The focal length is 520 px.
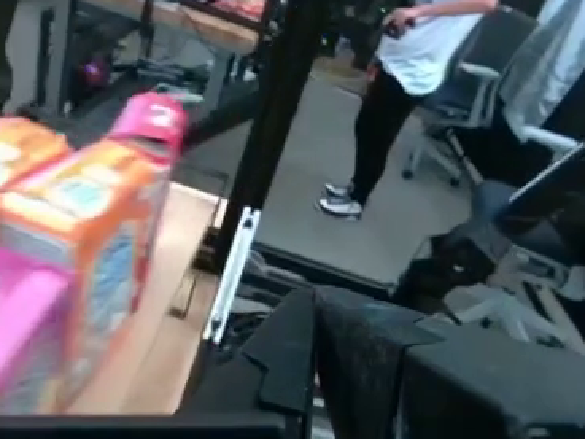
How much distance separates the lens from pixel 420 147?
3.25 metres

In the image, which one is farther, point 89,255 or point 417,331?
point 89,255

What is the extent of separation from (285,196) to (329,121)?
118.7 centimetres

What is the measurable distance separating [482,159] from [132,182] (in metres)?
3.02

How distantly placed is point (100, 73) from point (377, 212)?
5.072ft

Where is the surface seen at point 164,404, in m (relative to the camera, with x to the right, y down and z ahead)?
(-0.112, 0.162, 0.443)

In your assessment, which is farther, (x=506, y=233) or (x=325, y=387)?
(x=506, y=233)

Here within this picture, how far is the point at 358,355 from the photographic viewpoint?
0.07 metres

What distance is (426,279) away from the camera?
0.67 metres

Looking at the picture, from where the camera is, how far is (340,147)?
3248 millimetres

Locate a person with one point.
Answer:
(418, 50)

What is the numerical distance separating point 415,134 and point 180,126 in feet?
10.32

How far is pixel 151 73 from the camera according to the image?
9.080ft

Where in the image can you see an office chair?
(485, 91)

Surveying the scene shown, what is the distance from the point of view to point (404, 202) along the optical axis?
9.641 feet

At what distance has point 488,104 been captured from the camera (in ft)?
9.67

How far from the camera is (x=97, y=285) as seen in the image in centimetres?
23.8

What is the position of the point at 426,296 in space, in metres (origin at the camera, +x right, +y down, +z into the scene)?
(0.172, 0.099, 0.672)

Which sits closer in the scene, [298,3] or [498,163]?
[298,3]
